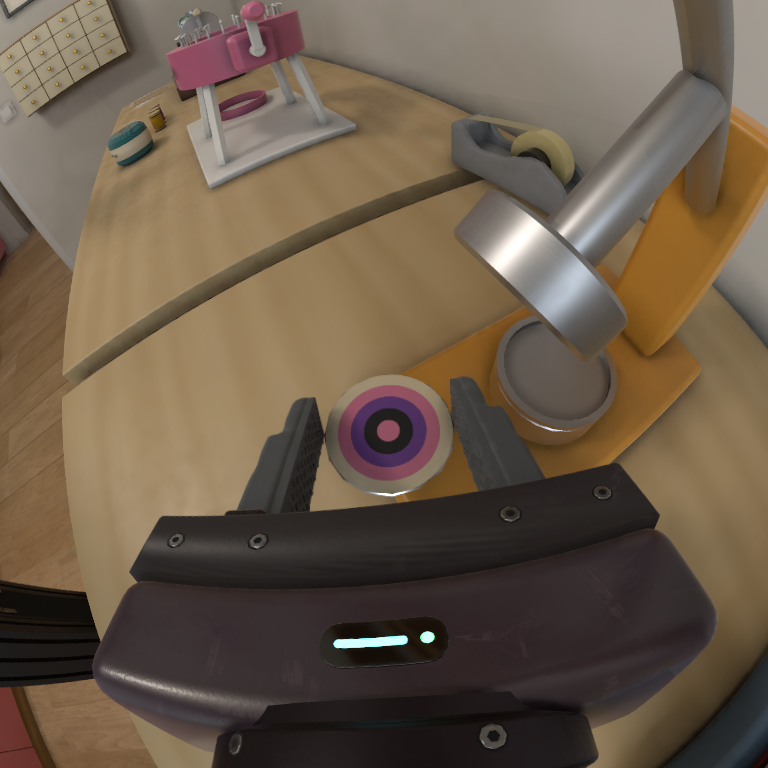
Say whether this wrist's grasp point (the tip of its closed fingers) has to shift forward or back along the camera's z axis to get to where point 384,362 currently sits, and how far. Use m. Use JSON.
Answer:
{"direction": "forward", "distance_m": 0.096}

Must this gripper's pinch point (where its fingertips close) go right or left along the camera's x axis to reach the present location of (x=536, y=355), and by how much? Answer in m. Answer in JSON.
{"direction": "right", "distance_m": 0.085}

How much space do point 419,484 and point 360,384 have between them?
54mm

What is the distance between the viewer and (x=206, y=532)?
0.072 meters

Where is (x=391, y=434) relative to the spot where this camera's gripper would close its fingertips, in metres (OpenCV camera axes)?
(0.003, 0.012, -0.001)

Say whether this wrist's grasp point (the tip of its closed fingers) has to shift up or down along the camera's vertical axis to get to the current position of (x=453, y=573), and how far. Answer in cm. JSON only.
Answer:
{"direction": "down", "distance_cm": 2.2}

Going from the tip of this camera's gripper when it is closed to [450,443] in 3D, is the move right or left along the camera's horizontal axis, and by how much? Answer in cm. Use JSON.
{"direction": "right", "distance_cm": 2.8}

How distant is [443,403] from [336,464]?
0.178 ft

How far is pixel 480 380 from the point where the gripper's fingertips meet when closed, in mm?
84

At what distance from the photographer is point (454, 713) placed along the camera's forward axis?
0.032 metres

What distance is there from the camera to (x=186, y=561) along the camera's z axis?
6.4 centimetres

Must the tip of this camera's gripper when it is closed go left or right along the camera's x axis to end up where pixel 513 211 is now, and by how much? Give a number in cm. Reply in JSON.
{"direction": "right", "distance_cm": 3.0}

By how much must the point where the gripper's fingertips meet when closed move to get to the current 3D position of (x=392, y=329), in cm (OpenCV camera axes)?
(0.6, -5.0, 10.9)

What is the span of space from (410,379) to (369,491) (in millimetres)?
55

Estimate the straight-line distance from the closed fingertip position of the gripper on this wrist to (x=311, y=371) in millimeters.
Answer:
113

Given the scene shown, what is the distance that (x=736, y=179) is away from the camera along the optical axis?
0.098 m

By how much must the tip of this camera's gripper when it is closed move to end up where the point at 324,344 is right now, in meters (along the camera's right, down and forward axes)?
(-0.044, -0.039, 0.109)

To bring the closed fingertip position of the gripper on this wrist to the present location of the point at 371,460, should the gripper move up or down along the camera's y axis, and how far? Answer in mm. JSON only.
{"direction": "down", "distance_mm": 22}

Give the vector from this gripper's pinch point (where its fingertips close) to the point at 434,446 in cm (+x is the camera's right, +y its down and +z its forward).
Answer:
(2.1, 1.6, -0.6)

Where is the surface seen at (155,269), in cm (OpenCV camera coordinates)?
(-25.1, -12.6, 34.7)
